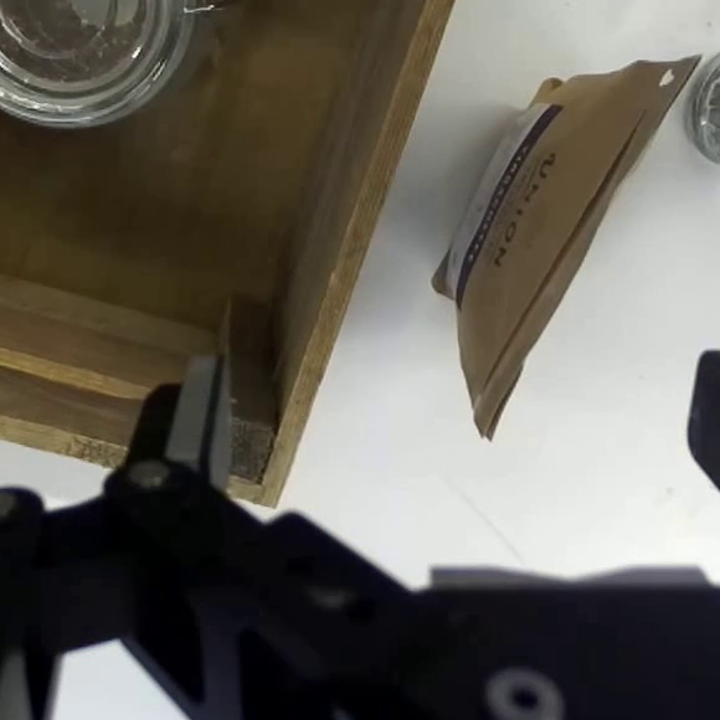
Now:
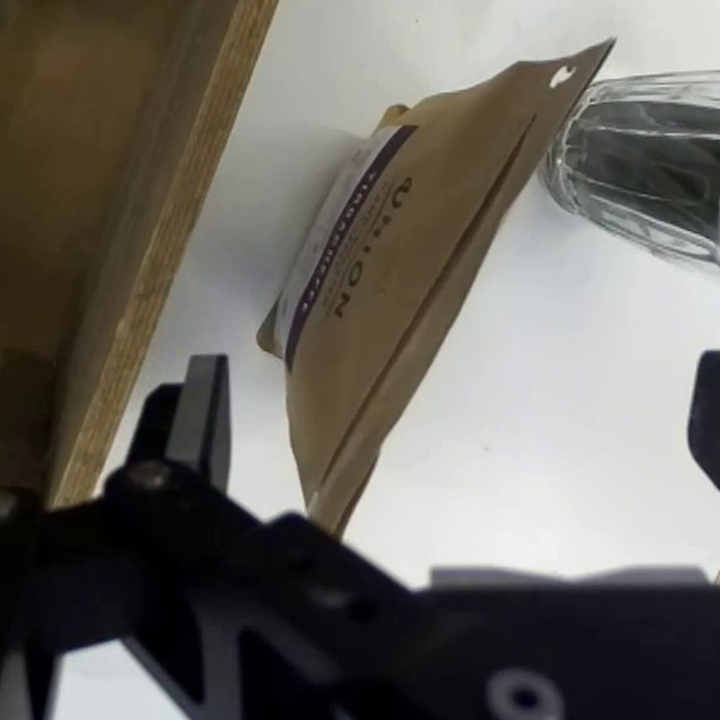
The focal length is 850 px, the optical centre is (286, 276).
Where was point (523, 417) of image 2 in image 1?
[676, 349]
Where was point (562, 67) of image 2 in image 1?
[669, 70]
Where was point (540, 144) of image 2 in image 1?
[649, 132]
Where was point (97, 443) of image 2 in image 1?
[318, 362]
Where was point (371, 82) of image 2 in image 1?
[527, 61]
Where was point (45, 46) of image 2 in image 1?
[257, 55]
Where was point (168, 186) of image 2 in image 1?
[363, 174]
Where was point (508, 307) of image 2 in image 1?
[659, 251]
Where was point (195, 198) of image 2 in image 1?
[384, 181]
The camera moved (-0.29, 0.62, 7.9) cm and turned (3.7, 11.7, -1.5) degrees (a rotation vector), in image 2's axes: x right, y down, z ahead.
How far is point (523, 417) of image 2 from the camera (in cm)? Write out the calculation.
Same point in image 1: (676, 349)
Lens distortion: small
Without the rotation = (676, 349) rotated by (-3.7, -11.7, 1.5) degrees = (481, 405)
Disparity in x = 481 - 523 = -42 px
Pixels from centre = 481 - 286 = 195 px
Depth = (focal length × move right - pixels from centre × move ahead) / disparity = (850 × (-0.29) - 195 × 7.9) / (-42) = (-246.5 - 1540.5) / (-42) = -1787 / (-42) = 42.5 cm
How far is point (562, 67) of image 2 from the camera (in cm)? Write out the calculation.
Same point in image 1: (669, 70)
Lens distortion: small
Without the rotation = (669, 70) rotated by (-3.7, -11.7, 1.5) degrees = (476, 146)
Disparity in x = 476 - 562 = -86 px
Pixels from centre = 476 - 286 = 190 px
Depth = (focal length × move right - pixels from centre × move ahead) / disparity = (850 × (-0.29) - 190 × 7.9) / (-86) = (-246.5 - 1501) / (-86) = -1747.5 / (-86) = 20.3 cm
